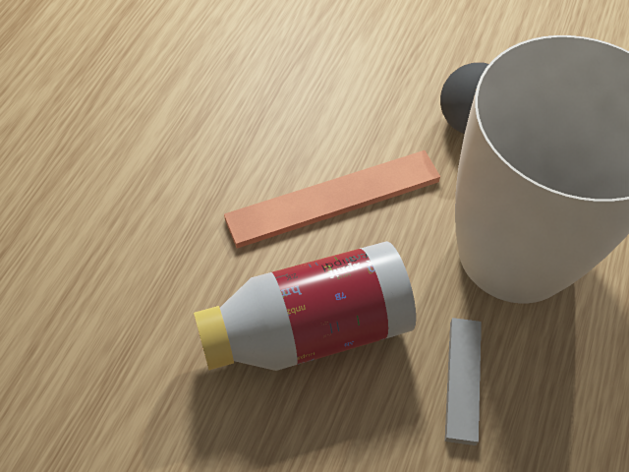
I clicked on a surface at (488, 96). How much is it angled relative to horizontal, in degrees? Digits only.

88

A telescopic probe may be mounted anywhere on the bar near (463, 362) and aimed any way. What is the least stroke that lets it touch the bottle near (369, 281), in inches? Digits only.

1

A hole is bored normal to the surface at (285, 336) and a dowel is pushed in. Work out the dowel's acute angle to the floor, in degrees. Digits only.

44

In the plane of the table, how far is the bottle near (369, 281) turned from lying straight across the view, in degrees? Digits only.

18

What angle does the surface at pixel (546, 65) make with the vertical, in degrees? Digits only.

1

